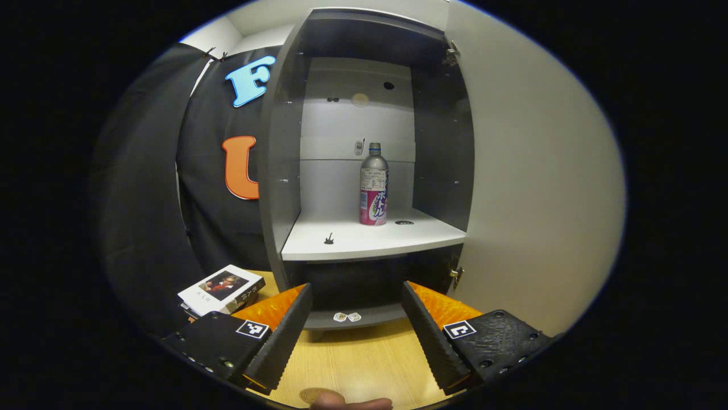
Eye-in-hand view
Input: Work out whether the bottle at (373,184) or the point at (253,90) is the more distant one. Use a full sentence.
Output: Of the pair the bottle at (373,184) and the point at (253,90), the one farther out is the point at (253,90).
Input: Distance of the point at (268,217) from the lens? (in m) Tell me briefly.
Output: The point at (268,217) is at a depth of 0.206 meters.
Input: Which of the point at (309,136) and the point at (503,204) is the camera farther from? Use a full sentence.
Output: As for the point at (309,136) and the point at (503,204), the farther away is the point at (309,136).
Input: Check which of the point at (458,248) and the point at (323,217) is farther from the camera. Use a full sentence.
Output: Depth comparison of the point at (458,248) and the point at (323,217): the farther is the point at (323,217).
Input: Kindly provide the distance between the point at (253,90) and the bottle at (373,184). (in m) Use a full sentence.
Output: The Euclidean distance from the point at (253,90) to the bottle at (373,184) measures 0.739 meters.
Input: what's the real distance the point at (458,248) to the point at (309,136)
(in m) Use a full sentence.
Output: The distance of the point at (458,248) from the point at (309,136) is about 0.487 meters.
